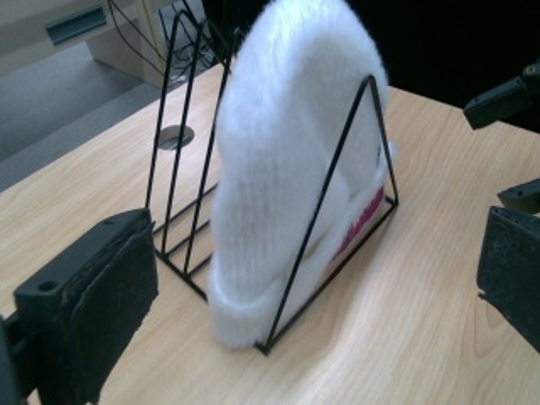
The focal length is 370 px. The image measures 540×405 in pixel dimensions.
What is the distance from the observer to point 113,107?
1.586 m

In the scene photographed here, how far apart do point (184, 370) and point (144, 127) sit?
0.313 metres

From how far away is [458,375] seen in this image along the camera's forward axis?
0.252 metres

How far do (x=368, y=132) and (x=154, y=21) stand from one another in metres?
1.560

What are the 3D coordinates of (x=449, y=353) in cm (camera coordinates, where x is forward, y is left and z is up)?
(26.2, -13.1, -11.0)

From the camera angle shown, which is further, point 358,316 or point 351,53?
point 358,316

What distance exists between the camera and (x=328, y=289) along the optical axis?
302 millimetres

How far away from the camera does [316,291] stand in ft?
0.982

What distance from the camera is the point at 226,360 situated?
0.268m

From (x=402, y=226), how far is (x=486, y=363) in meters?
0.129

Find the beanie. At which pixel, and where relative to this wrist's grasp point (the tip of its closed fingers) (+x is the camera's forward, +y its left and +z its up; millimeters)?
[291,159], offset (72, 1, 29)

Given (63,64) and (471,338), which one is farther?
(63,64)

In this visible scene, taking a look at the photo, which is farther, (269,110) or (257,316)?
(257,316)

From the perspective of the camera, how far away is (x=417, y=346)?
0.267 m

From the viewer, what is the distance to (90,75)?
179.0 centimetres

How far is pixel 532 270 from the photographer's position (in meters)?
0.077

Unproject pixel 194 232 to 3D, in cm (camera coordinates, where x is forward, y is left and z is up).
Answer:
(31.6, 6.4, -2.5)

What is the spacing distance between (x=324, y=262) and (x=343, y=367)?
75 mm
